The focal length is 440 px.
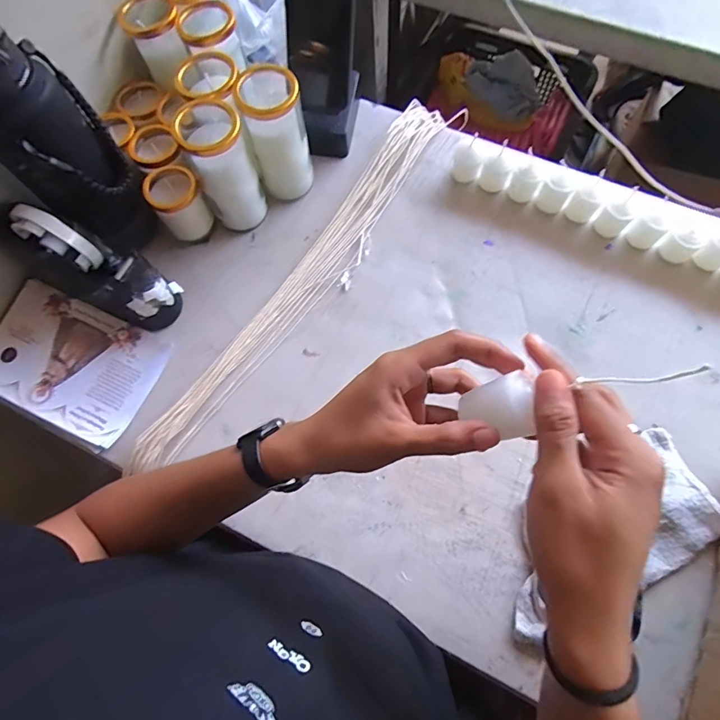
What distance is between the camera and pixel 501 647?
1.349 ft

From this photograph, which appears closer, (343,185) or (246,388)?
(246,388)

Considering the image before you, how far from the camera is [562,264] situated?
547 millimetres

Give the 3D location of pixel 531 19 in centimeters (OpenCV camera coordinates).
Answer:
(28.9, -57.4, 74.5)

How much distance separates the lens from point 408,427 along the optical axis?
0.874 feet

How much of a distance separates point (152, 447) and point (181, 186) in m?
0.321

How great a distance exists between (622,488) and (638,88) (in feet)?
4.573

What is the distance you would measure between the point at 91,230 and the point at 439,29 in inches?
42.83

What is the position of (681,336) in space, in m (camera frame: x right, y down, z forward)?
(0.370, -0.027, 0.508)

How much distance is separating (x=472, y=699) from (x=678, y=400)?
37.7 centimetres

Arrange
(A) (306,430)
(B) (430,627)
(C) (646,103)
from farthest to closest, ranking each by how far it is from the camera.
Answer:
1. (C) (646,103)
2. (B) (430,627)
3. (A) (306,430)

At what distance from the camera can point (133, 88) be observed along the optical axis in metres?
0.594

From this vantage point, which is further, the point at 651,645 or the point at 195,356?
the point at 195,356

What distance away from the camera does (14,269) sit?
0.543m

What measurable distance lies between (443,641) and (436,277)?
391mm

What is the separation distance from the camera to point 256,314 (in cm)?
53.5

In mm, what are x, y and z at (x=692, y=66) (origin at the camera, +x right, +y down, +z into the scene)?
(521, -460, 693)

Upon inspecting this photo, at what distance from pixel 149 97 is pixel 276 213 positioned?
0.233m

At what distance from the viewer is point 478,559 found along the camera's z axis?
17.31 inches

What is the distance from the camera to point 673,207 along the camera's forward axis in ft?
1.648

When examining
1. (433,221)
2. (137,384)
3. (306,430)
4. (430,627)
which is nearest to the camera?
(306,430)

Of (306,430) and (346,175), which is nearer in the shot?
(306,430)

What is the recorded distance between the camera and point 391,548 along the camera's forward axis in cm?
44.9
